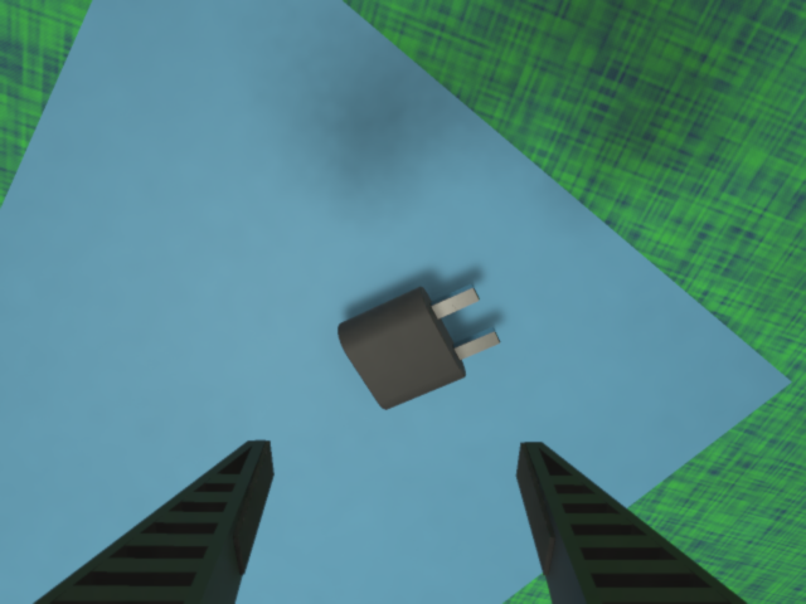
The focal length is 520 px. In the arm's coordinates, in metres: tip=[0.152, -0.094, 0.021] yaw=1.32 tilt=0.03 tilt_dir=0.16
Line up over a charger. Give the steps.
Charger: pixel (411, 345)
Spot straight below the gripper: (394, 314)
Error right in the image ≈ 0.006 m
Error up in the image ≈ -0.012 m
Image right, in the arm's axes = (cos(yaw), sin(yaw)) = (cos(1.32), sin(1.32)) = (0.248, 0.969)
Image up, in the arm's axes = (-sin(yaw), cos(yaw)) = (-0.969, 0.248)
Move = error right × image right + error up × image up = 0.006 × (0.248, 0.969) + (-0.012) × (-0.969, 0.248) = (0.013, 0.003) m
Goal = tip + move = (0.152, -0.094) + (0.013, 0.003) = (0.165, -0.091) m
Length of the move = √(0.013² + 0.003²) = 0.013 m
Lined up to begin with (within 0.02 m)? 0.013 < 0.02, so yes
